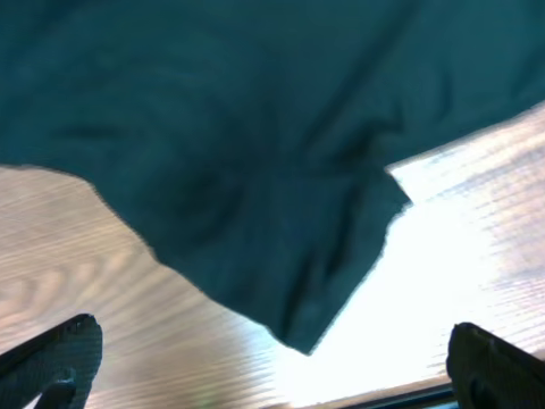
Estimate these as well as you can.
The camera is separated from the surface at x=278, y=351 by 31 centimeters.
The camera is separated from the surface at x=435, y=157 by 25 centimeters.
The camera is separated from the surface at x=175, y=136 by 24 centimeters.
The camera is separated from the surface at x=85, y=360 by 9 centimeters.
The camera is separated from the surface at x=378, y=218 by 26 centimeters.
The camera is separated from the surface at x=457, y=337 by 9 centimeters.
